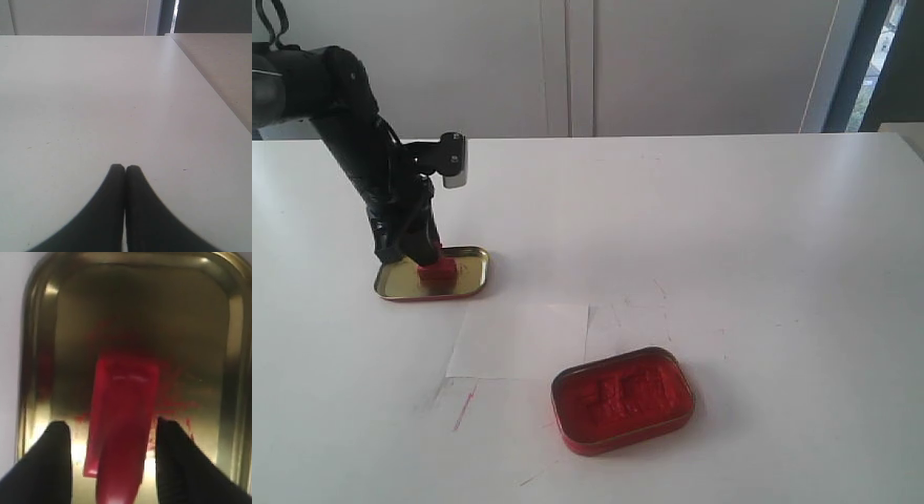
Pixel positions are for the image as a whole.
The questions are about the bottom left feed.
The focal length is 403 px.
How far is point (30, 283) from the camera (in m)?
0.155
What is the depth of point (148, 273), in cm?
15.4
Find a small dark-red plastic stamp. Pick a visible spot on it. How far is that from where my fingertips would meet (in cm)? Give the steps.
Where the fingertips would meet: at (113, 449), depth: about 12.0 cm
Small dark-red plastic stamp: at (122, 409), depth: about 12.7 cm
Ahead = object depth - fingertip depth = 12.7 - 12.0 = 0.7 cm
Right of the fingertips: about 0.3 cm
Down from the fingertips: about -1.1 cm
Straight-line distance = sqrt(ahead^2 + right^2 + down^2) = sqrt(0.7^2 + 0.3^2 + (-1.1)^2) = 1.3 cm
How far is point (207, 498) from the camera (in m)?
0.077
